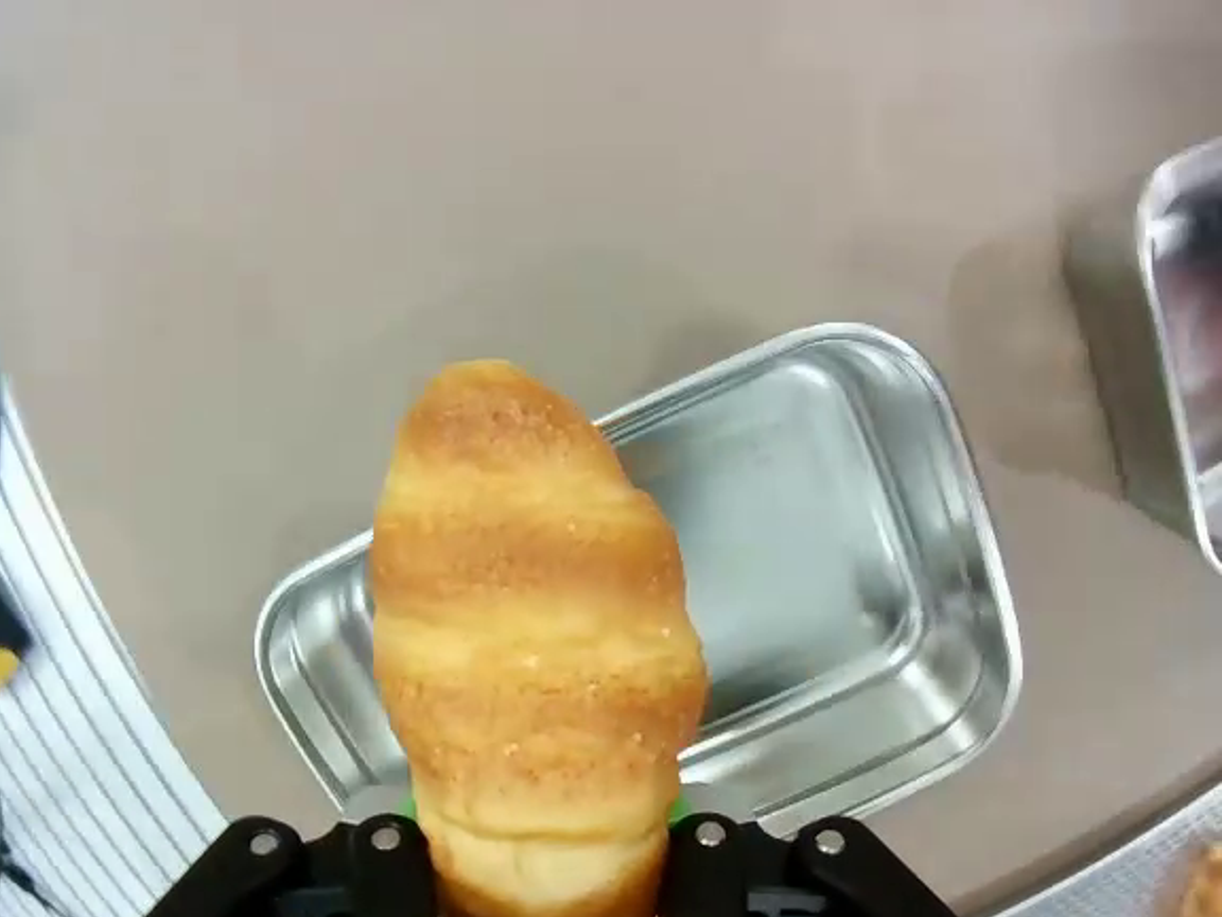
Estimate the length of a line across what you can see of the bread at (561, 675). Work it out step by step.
Actual span ≈ 4.3 cm
Edges: (389, 714), (699, 645)
Apparent span = √((699 − 389)² + (714 − 645)²) = 318 px
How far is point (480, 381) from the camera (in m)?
0.10
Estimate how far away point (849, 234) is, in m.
0.20
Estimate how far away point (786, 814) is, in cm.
19.8
